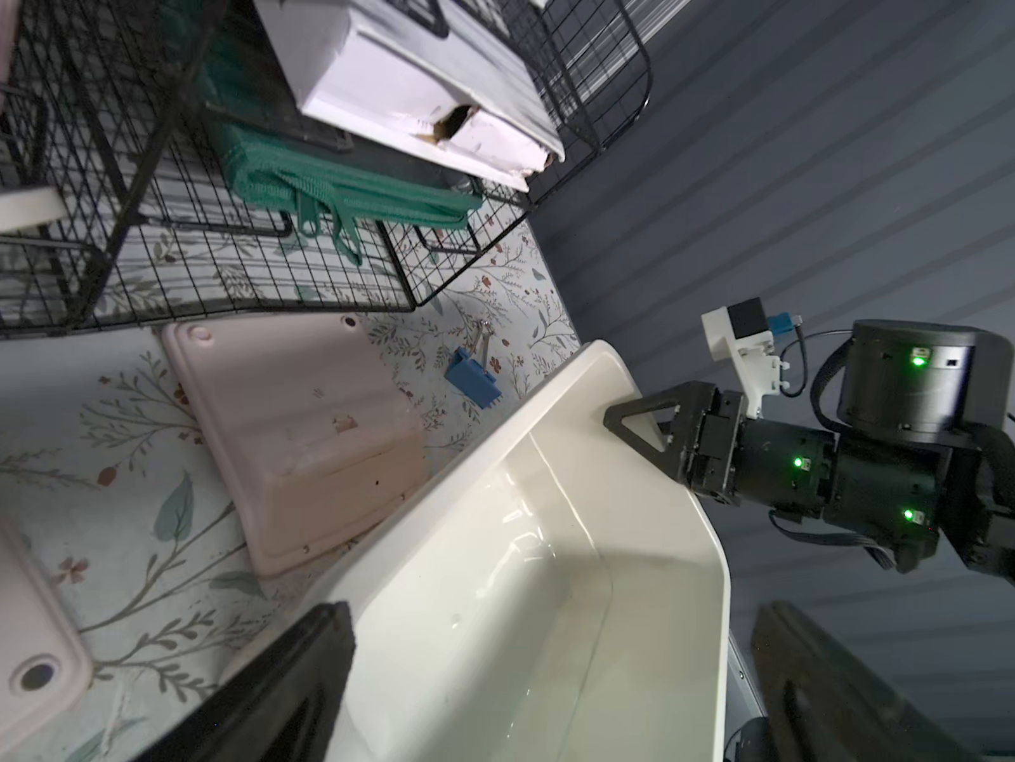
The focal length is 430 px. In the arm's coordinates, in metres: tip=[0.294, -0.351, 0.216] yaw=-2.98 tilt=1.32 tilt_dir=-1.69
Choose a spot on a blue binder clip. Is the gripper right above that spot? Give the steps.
Blue binder clip: pixel (469, 376)
Where the gripper would land: (227, 706)
Error right in the image ≈ 0.089 m
Error up in the image ≈ 0.238 m
Image right, in the arm's axes = (cos(yaw), sin(yaw)) = (cos(-2.98), sin(-2.98)) = (-0.987, -0.161)
Image up, in the arm's axes = (-sin(yaw), cos(yaw)) = (0.161, -0.987)
Move = error right × image right + error up × image up = 0.089 × (-0.987, -0.161) + 0.238 × (0.161, -0.987) = (-0.050, -0.249) m
Target = tip + move = (0.294, -0.351) + (-0.050, -0.249) = (0.244, -0.600) m
Length of the move = √((-0.050)² + (-0.249)²) = 0.254 m
Lined up (within 0.02 m)? 0.254 ≥ 0.02, so no
